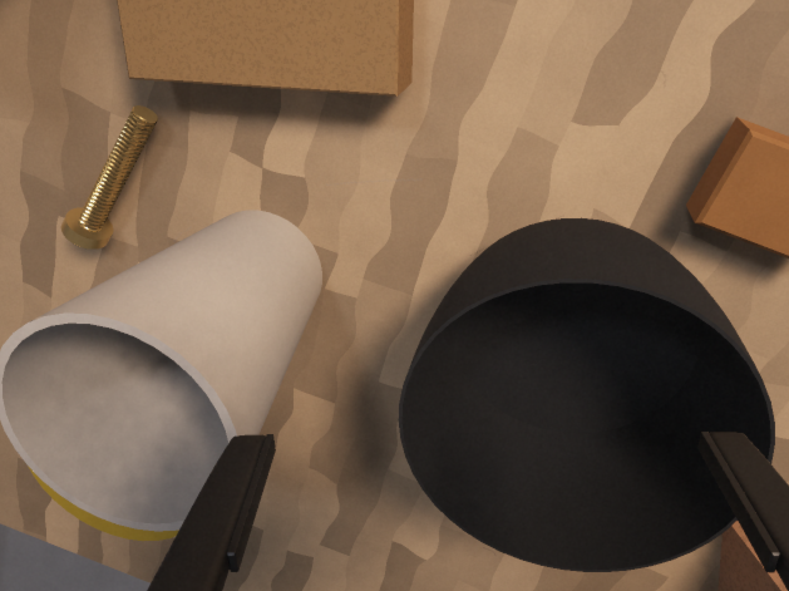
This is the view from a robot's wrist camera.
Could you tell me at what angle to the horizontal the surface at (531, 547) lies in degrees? 89
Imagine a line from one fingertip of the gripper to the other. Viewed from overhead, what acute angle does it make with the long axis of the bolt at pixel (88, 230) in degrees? 53
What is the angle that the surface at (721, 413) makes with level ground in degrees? 83
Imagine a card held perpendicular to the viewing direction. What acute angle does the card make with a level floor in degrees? 31
